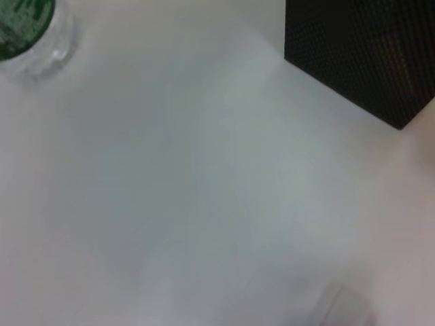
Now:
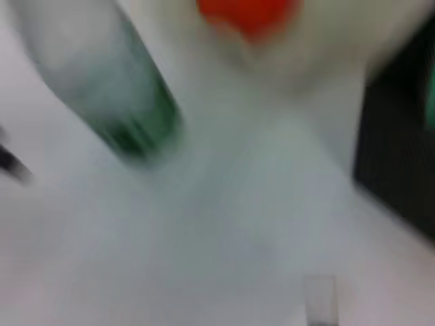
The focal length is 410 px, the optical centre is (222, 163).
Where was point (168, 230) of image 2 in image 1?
[47, 131]
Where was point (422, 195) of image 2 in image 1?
[372, 36]
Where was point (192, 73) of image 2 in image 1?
out of view
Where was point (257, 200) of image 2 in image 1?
[160, 77]
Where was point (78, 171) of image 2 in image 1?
out of view
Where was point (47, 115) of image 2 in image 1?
out of view
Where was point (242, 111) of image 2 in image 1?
out of view
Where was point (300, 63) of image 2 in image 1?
out of view
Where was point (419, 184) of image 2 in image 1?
[368, 19]
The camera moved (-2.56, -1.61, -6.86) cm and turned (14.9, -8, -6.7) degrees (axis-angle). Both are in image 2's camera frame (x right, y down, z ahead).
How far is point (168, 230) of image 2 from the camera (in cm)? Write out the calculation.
Same point in image 1: (47, 131)
Lens distortion: small
Corrected for the turn = (47, 131) rotated by (-14.9, 8, 6.7) degrees = (109, 221)
Parallax in x = 109 - 168 = -59 px
Pixels from centre = 109 - 222 = -113 px
Depth = (focal length · move right - pixels from centre · move ahead) / parallax = (410 · (-2.56) - (-113) · (-6.86)) / (-59) = (-1049.6 - 775.18) / (-59) = -1824.78 / (-59) = 30.9 cm
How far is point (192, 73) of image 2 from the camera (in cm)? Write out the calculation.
Same point in image 1: out of view, so can't triangulate
Depth by eye ≈ 37.2 cm
